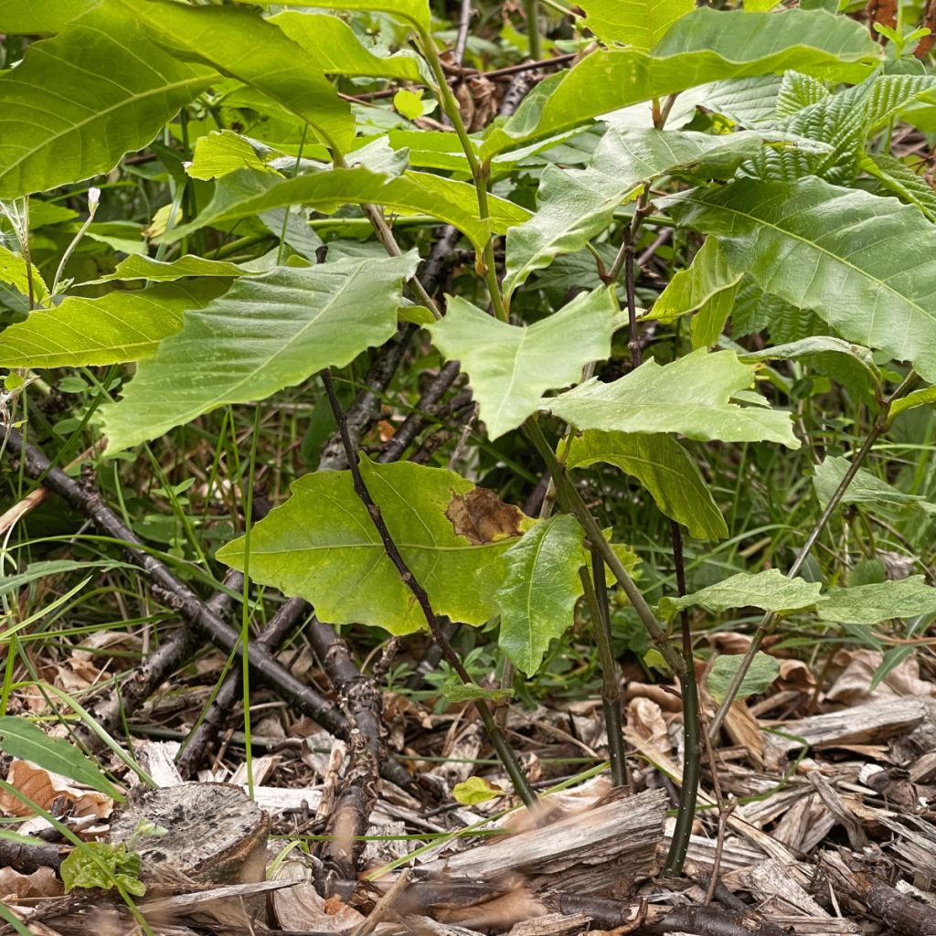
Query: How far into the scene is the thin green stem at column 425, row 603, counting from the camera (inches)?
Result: approximately 27.5 inches
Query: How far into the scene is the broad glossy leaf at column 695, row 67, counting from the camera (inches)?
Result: approximately 23.0 inches
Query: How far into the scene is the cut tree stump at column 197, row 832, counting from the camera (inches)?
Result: approximately 27.5 inches
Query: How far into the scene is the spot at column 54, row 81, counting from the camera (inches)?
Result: approximately 23.3 inches
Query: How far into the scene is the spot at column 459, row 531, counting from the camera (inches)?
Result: approximately 28.2 inches
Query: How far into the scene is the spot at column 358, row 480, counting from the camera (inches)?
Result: approximately 27.7 inches
